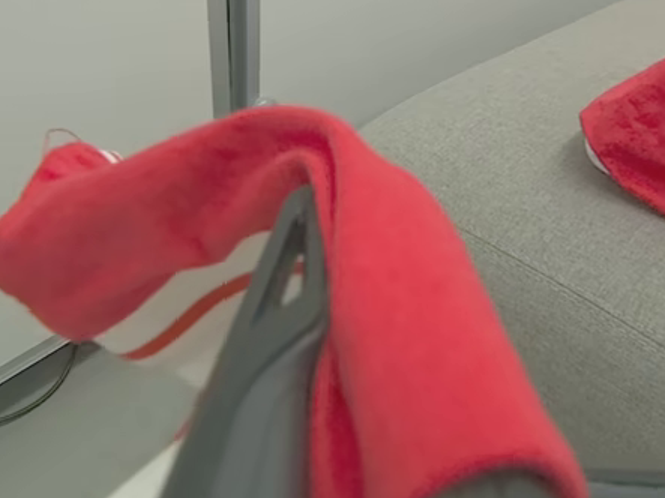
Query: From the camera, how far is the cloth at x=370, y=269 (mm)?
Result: 82 mm
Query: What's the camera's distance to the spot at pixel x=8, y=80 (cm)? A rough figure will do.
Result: 60 cm
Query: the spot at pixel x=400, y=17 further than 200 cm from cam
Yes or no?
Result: no
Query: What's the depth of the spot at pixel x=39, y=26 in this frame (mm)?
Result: 592 mm
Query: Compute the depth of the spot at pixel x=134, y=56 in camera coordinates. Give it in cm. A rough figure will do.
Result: 67 cm
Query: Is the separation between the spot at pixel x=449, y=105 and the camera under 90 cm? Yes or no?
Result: yes
